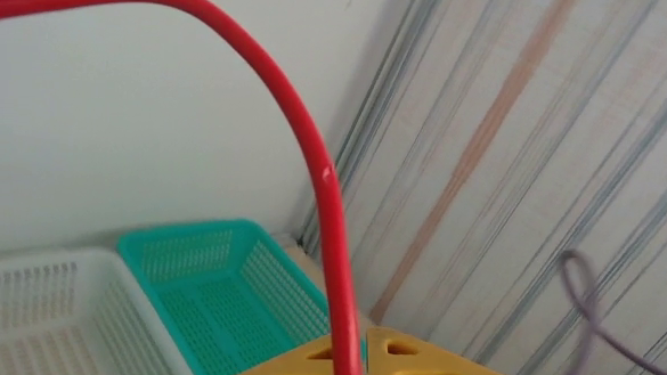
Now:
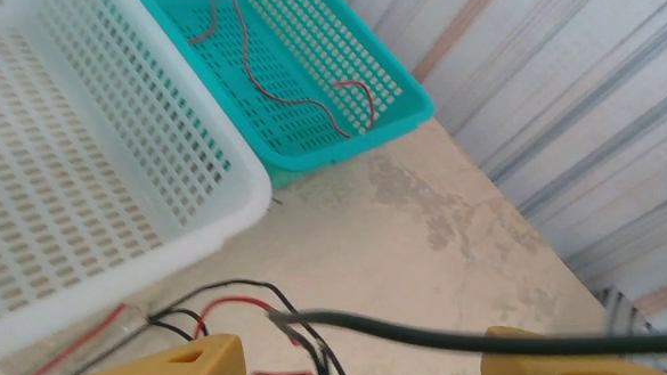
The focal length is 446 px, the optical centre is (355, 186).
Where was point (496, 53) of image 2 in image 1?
[434, 287]
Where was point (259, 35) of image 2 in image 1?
[245, 297]
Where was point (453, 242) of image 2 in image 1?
out of view
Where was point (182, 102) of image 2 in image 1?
out of view
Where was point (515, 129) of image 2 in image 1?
[461, 348]
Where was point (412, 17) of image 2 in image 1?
[371, 261]
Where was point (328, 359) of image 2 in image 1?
out of view
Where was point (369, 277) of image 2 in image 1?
out of view
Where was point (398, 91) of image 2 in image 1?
hidden
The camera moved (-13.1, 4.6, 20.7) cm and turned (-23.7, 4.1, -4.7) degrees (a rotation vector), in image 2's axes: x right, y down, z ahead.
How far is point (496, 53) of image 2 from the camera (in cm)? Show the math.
Same point in image 1: (434, 287)
Lens distortion: small
With the camera's turn undone = (434, 287) rotated by (23.7, -4.1, 4.7) degrees = (400, 105)
Parallax in x = 400 - 496 = -96 px
Pixels from centre = 400 - 355 = 45 px
Depth = (focal length × move right - pixels from centre × move ahead) / parallax = (446 × (-13.1) - 45 × 20.7) / (-96) = (-5842.6 - 931.5) / (-96) = -6774.1 / (-96) = 70.6 cm
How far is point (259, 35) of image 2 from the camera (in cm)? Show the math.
Same point in image 1: (245, 297)
Lens distortion: small
With the camera's turn undone = (245, 297) rotated by (23.7, -4.1, 4.7) degrees = (210, 99)
Parallax in y = 99 - 35 = 64 px
Pixels from centre = 99 - 186 = -87 px
Depth = (focal length × move down - pixels from centre × move ahead) / parallax = (446 × 4.6 - (-87) × 20.7) / 64 = (2051.6 - (-1800.9)) / 64 = 3852.5 / 64 = 60.2 cm
